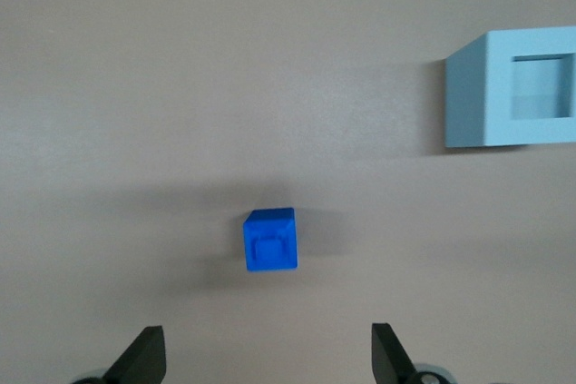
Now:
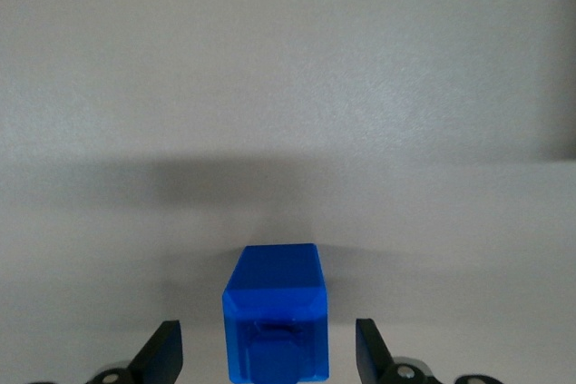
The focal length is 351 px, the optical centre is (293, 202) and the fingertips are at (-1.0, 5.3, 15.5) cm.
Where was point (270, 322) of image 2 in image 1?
[266, 236]
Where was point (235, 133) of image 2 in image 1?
[246, 145]
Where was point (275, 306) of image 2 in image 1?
[269, 228]
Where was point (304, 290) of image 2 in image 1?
[283, 220]
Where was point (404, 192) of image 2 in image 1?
[343, 175]
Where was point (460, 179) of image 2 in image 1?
[375, 167]
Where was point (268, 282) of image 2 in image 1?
[266, 219]
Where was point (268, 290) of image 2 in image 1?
[266, 221]
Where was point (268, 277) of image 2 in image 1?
[266, 218]
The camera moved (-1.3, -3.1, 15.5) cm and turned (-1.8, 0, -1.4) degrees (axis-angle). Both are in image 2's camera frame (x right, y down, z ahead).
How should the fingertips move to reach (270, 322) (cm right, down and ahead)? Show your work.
Match in image 1: (266, 236)
Lens distortion: small
Corrected for the turn = (266, 236) rotated by (1.8, 0, 1.4) degrees = (265, 224)
Parallax in y = 224 - 322 = -98 px
Pixels from centre = 224 - 202 = 22 px
Depth = (focal length · move down - pixels from centre · move ahead) / parallax = (351 · (-3.1) - 22 · 15.5) / (-98) = (-1088.1 - 341) / (-98) = -1429.1 / (-98) = 14.6 cm
Right of the camera = (x - centre x) · depth / focal length = (270 - 293) · 14.6 / 351 = -1.0 cm
Down from the camera = (y - centre y) · depth / focal length = (322 - 202) · 14.6 / 351 = 5.0 cm
Offset = (right, down, depth) - fingertips = (-1.0, 5.0, 14.6) - (-1.0, 5.3, 15.5) = (0.0, -0.3, -0.9) cm
Between the fingers? yes
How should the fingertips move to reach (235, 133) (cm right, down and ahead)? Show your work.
Match in image 1: (246, 145)
Lens distortion: small, but the parallax is too slight for a reliable depth
Depth by eye ≈ 20.4 cm
Right of the camera = (x - centre x) · depth / focal length = (235 - 293) · 20.4 / 351 = -3.4 cm
Down from the camera = (y - centre y) · depth / focal length = (133 - 202) · 20.4 / 351 = -4.0 cm
Offset = (right, down, depth) - fingertips = (-3.4, -4.0, 20.4) - (-1.0, 5.3, 15.5) = (-2.4, -9.3, 4.9) cm
Between the fingers? no
